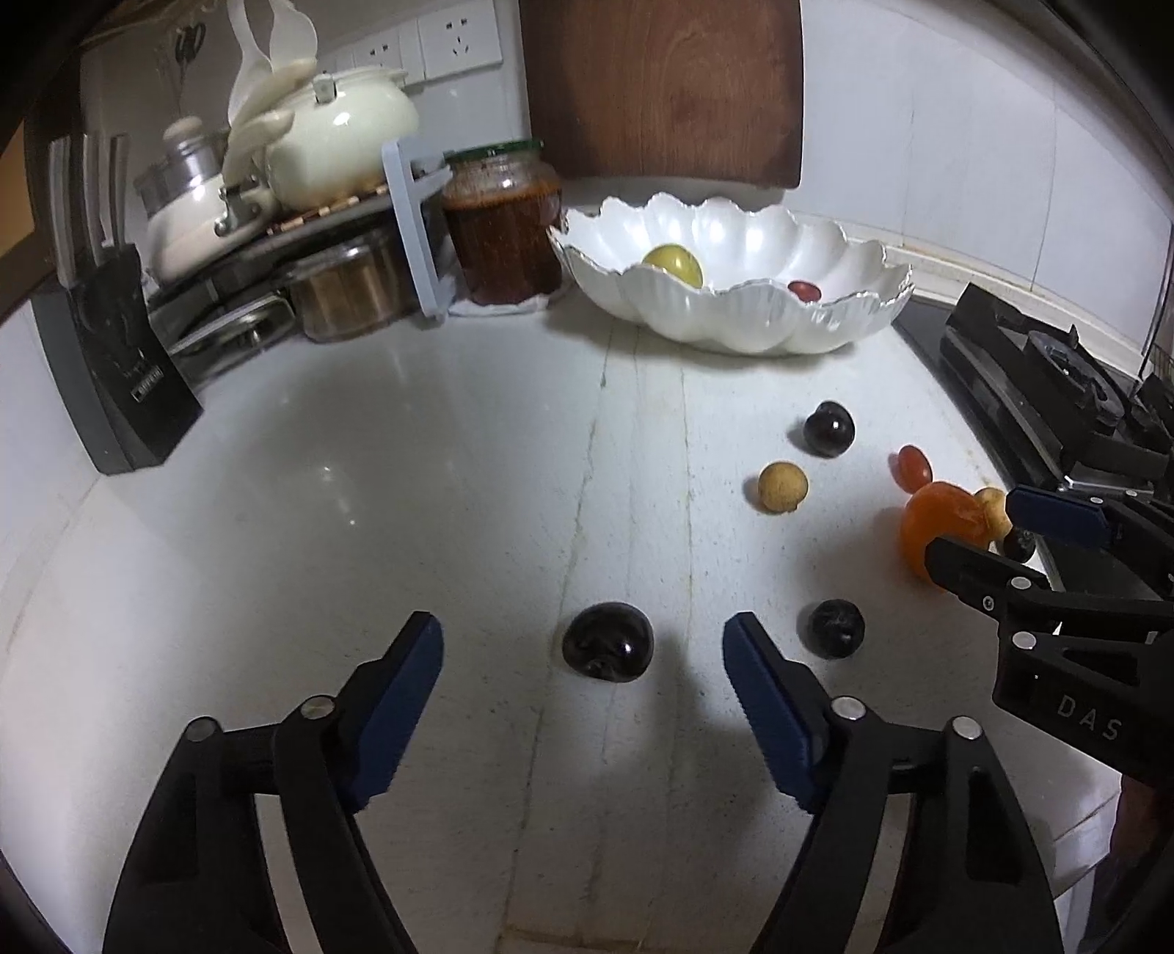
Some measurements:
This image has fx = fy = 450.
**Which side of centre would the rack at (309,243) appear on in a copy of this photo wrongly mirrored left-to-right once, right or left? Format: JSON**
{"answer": "right"}

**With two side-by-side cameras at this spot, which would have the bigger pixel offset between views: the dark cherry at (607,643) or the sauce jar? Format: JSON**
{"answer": "the dark cherry"}

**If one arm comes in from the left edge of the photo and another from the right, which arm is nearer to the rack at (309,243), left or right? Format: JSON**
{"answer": "left"}

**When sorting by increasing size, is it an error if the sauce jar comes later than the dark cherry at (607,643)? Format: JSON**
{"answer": "no"}

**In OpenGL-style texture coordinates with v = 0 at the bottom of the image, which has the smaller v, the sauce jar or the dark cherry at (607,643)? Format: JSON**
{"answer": "the dark cherry"}

